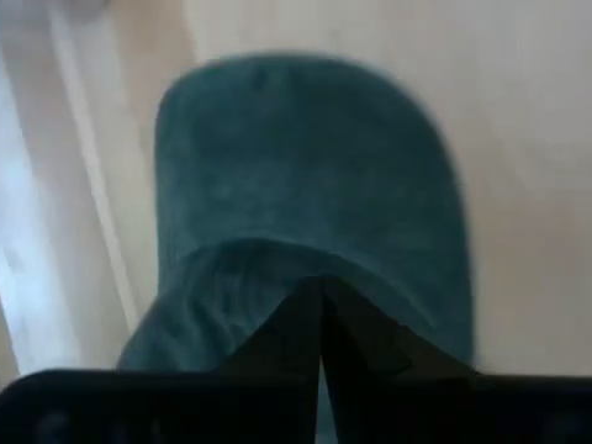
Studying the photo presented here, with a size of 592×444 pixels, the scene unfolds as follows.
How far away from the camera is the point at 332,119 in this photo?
0.183 m

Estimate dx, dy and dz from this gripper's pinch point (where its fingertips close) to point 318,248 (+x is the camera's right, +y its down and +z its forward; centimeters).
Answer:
(0.4, -0.8, 7.7)

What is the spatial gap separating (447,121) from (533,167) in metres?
0.038

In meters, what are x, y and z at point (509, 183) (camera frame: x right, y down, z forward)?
(0.087, -0.016, 0.164)

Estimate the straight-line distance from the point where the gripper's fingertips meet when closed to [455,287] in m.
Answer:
0.089

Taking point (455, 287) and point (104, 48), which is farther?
point (104, 48)

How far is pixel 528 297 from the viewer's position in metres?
0.166

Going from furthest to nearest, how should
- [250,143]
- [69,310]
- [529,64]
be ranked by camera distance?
[69,310]
[250,143]
[529,64]

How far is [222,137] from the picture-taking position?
0.200 meters

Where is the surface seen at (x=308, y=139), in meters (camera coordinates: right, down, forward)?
(0.006, -0.038, 0.186)

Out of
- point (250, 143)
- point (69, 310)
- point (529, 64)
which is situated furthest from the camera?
point (69, 310)

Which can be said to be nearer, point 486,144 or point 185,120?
point 486,144

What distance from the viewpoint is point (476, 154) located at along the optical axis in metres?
0.167

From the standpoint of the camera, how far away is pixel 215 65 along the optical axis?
200 millimetres

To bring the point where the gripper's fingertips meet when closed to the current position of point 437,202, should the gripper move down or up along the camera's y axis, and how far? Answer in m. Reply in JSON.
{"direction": "up", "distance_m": 0.028}

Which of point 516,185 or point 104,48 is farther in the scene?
point 104,48

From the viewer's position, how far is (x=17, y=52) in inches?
9.71

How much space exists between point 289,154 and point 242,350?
0.136 metres

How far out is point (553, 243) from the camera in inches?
6.35

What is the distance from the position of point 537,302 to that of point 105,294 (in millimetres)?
228

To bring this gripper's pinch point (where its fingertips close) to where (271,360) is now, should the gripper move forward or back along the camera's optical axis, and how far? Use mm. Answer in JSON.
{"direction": "back", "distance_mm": 49}

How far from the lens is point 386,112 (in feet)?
0.576

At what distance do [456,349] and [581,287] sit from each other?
54 mm

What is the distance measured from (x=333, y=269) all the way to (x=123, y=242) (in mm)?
128

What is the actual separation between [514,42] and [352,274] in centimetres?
11.4

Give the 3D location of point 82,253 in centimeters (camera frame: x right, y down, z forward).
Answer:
(-13.4, 2.0, 24.3)

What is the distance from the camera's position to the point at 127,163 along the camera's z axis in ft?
0.740
